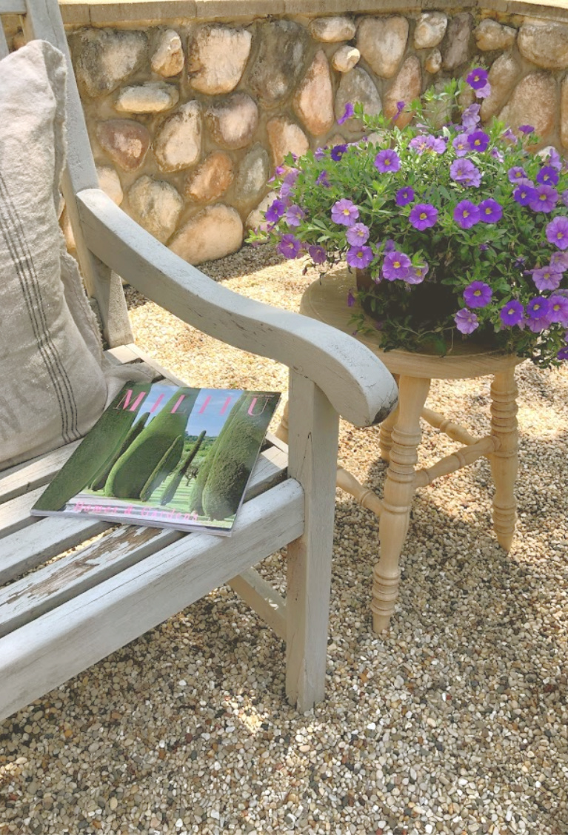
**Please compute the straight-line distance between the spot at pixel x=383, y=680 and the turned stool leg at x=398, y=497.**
0.29 m.

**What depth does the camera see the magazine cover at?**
1.29 m.

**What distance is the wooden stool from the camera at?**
1.49 m.

